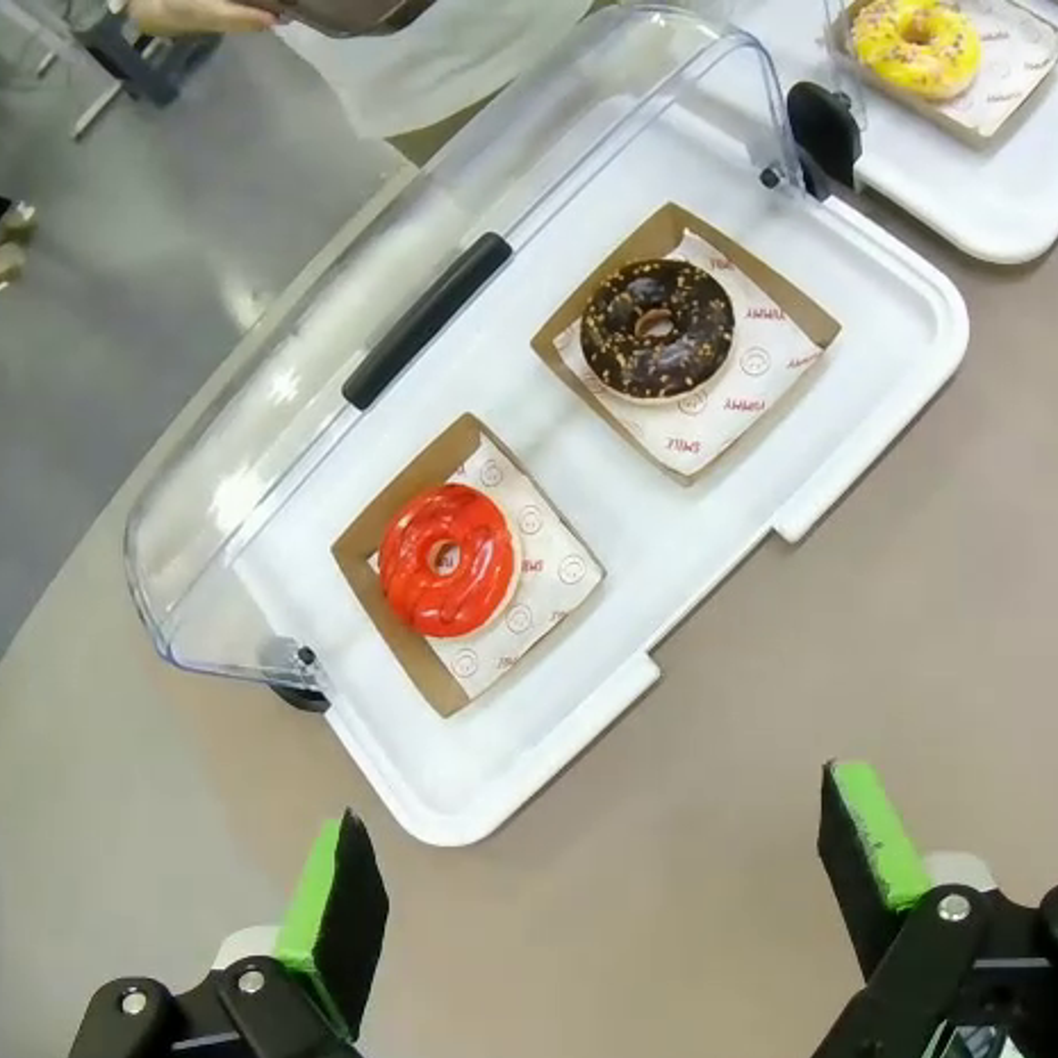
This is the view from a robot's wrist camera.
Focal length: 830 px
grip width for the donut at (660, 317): 9 cm
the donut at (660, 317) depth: 47 cm
